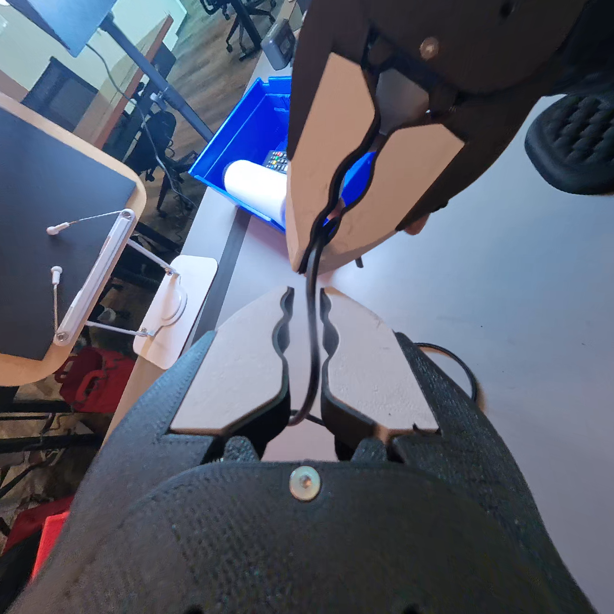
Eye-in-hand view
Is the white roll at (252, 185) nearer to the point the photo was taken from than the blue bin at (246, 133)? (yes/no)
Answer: Yes
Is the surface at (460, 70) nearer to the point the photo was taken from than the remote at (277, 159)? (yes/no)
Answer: Yes
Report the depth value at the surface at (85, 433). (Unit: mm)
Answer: 1754mm
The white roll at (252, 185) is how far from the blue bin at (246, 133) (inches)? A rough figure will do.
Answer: 7in
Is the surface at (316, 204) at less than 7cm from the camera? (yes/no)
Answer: No
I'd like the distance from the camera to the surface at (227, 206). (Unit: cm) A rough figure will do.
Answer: 56cm
